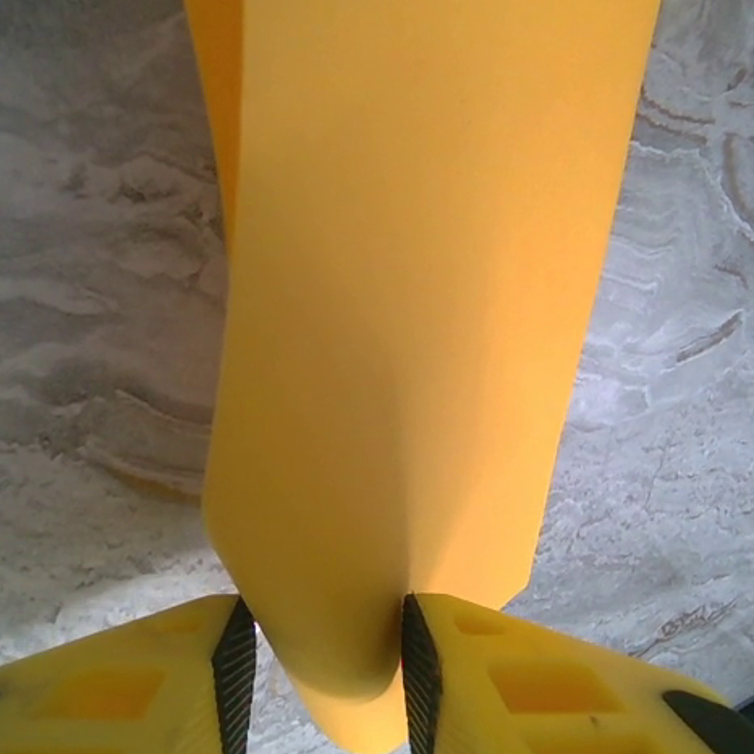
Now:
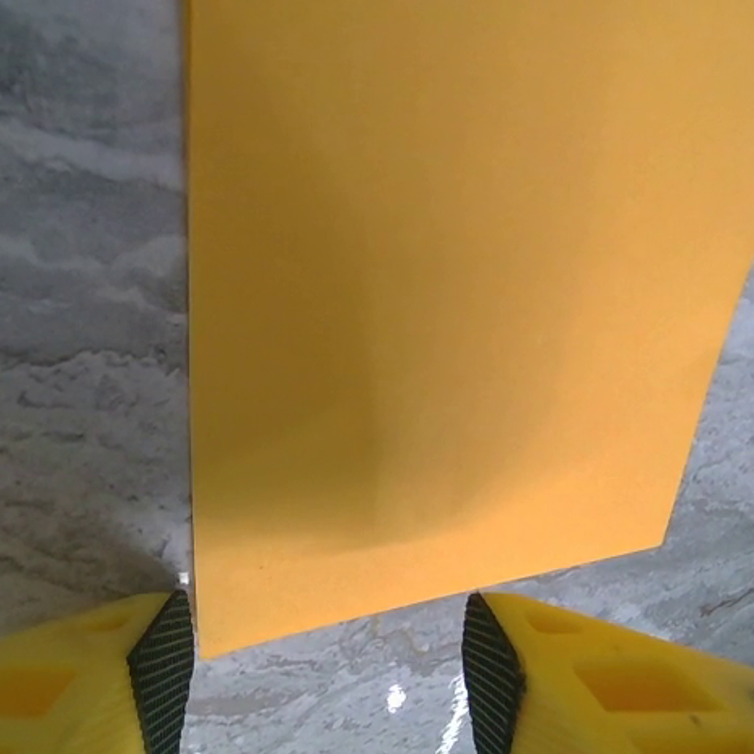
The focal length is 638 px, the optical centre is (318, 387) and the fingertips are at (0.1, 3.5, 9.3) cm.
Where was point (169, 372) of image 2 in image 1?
[53, 457]
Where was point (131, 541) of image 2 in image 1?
[24, 608]
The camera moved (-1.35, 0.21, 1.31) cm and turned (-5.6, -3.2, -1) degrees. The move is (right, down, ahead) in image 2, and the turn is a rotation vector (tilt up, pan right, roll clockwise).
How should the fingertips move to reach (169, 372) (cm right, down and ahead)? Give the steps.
Match in image 1: (53, 457)
Lens distortion: small
Corrected for the turn = (53, 457) rotated by (5.6, 3.2, 1) degrees = (95, 389)
Shift in x = 95 - 169 = -74 px
Pixels from centre = 95 - 318 = -223 px
Depth = (focal length · move right - pixels from centre · move ahead) / shift = (638 · (-1.35) - (-223) · 1.31) / (-74) = (-861.3 - (-292.13)) / (-74) = -569.17 / (-74) = 7.7 cm
Right of the camera = (x - centre x) · depth / focal length = (169 - 318) · 7.7 / 638 = -1.8 cm
Down from the camera = (y - centre y) · depth / focal length = (372 - 387) · 7.7 / 638 = -0.2 cm
Offset = (right, down, depth) - fingertips = (-1.8, -0.2, 7.7) - (0.1, 3.5, 9.3) = (-1.9, -3.7, -1.6) cm
Between the fingers? no
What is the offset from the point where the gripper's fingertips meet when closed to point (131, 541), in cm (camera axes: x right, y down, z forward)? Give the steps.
Match in image 1: (24, 608)
Lens distortion: small
Corrected for the turn = (24, 608) rotated by (5.6, 3.2, 1) degrees = (70, 531)
Shift in x = 70 - 131 = -61 px
Pixels from centre = 70 - 318 = -248 px
Depth = (focal length · move right - pixels from centre · move ahead) / shift = (638 · (-1.35) - (-248) · 1.31) / (-61) = (-861.3 - (-324.88)) / (-61) = -536.42 / (-61) = 8.8 cm
Right of the camera = (x - centre x) · depth / focal length = (131 - 318) · 8.8 / 638 = -2.6 cm
Down from the camera = (y - centre y) · depth / focal length = (541 - 387) · 8.8 / 638 = 2.1 cm
Offset = (right, down, depth) - fingertips = (-2.6, 2.1, 8.8) - (0.1, 3.5, 9.3) = (-2.7, -1.4, -0.5) cm
Between the fingers? maybe
